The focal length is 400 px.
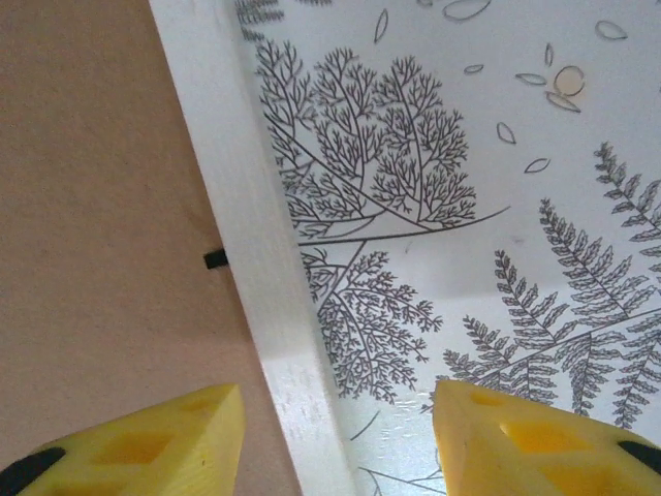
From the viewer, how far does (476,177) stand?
0.354 ft

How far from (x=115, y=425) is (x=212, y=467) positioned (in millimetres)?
19

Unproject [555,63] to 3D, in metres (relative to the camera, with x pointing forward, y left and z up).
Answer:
(0.101, -0.056, 0.046)

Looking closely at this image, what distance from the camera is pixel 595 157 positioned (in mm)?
106

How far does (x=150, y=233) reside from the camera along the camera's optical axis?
111mm

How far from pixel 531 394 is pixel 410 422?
3.8 centimetres

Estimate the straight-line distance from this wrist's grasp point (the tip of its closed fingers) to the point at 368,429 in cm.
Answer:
4.2

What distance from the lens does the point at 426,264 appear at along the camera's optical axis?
0.11m

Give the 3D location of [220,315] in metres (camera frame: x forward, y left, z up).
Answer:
(0.111, 0.031, -0.019)

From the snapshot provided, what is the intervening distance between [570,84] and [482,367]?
0.268ft

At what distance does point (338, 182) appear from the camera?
0.11 meters

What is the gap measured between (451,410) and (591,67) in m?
0.09

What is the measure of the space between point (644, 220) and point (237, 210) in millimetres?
109

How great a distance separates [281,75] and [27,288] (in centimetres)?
9.6

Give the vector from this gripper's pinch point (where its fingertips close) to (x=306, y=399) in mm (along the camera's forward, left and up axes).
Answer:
(12, 8, -4)

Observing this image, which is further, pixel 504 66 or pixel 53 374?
pixel 53 374

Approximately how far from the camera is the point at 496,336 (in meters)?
0.12

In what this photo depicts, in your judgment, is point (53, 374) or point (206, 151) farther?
point (53, 374)

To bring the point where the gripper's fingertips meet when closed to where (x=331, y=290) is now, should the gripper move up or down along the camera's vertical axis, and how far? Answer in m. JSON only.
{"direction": "up", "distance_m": 0.023}

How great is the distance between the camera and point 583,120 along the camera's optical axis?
0.10m

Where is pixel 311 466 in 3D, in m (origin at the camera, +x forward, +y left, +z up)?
(0.112, 0.006, -0.061)

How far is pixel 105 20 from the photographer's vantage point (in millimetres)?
98

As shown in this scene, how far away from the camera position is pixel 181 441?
0.07 metres

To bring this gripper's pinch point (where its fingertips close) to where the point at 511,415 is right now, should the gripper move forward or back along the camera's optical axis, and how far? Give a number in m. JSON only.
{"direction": "back", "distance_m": 0.021}

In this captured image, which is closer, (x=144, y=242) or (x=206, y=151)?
(x=206, y=151)
